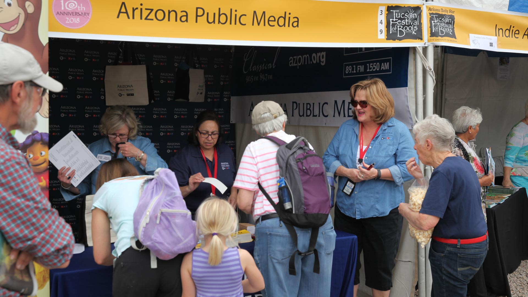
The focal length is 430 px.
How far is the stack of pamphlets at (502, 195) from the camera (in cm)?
405.1
